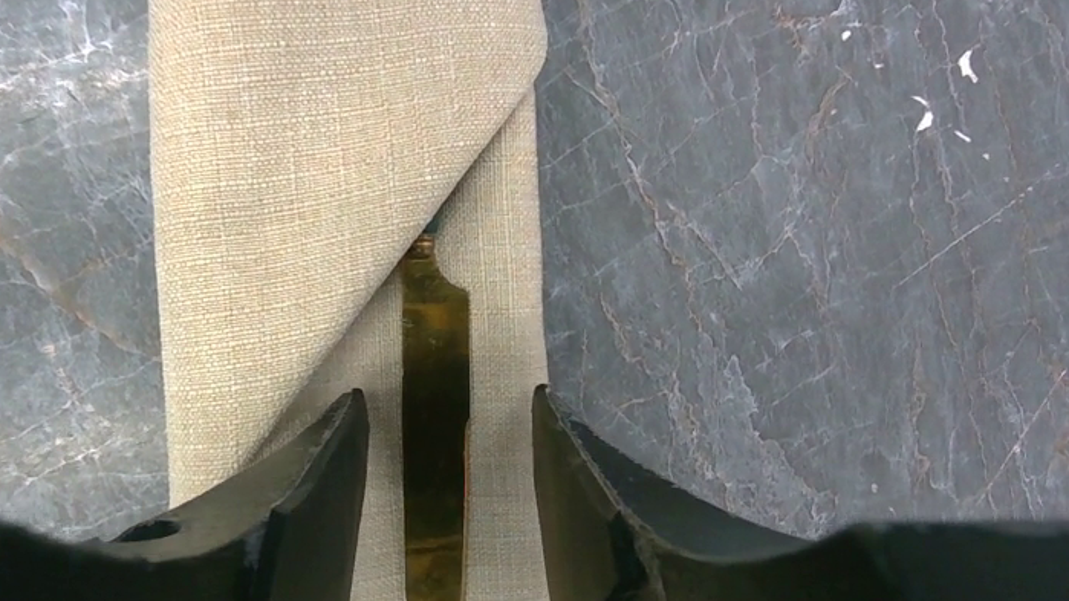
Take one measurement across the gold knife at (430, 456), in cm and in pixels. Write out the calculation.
Actual size ≈ 1.5 cm
Endpoints: (402, 456), (465, 456)
Apparent size = 465 − 402 = 63 px
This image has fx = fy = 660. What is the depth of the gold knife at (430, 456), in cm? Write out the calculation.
Depth = focal length × actual size / apparent size = 660 × 1.5 / 63 = 15.7 cm
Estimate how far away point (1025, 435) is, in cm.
24.3
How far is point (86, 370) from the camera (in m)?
0.148
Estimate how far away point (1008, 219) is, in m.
0.230
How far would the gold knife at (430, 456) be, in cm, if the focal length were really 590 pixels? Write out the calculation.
Depth = focal length × actual size / apparent size = 590 × 1.5 / 63 = 14.0 cm
